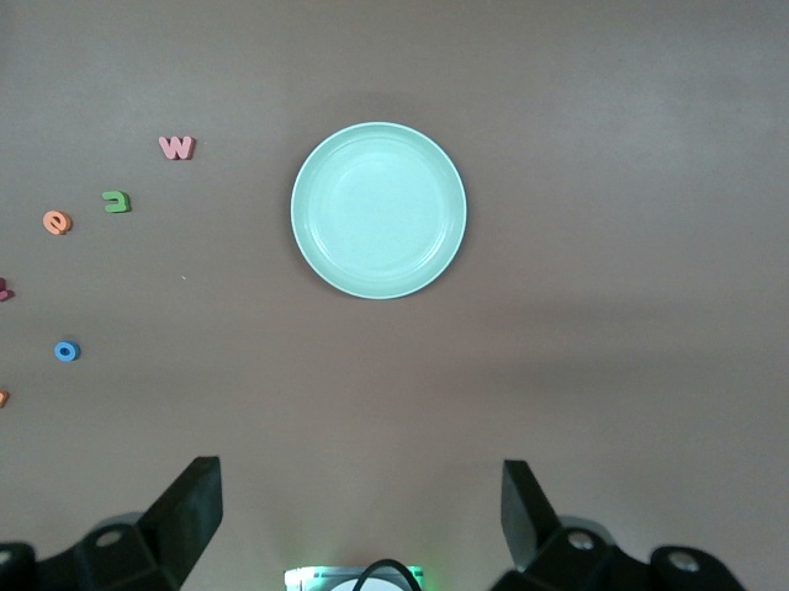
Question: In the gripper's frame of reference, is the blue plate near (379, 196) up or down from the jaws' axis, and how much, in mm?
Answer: 131 millimeters up

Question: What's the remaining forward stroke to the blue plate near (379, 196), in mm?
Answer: 408 millimeters

